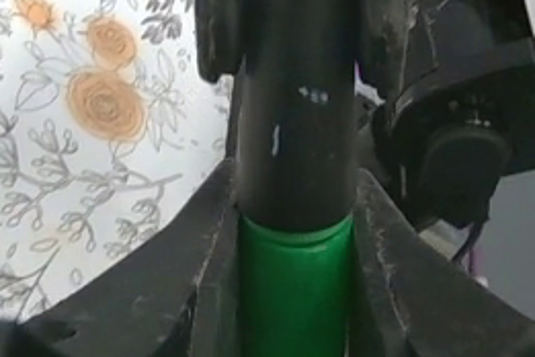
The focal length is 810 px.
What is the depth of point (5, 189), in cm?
30.2
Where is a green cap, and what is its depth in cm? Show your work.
Position in the image: (292, 273)
Opposite edges: (242, 326), (345, 326)
Size in pixels = 345 - 242 = 103 px
Actual size ≈ 1.4 cm
Distance from the camera = focal length * actual size / size in pixels = 810 * 1.4 / 103 = 11.0 cm
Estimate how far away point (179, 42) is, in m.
0.42
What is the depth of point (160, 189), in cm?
35.3
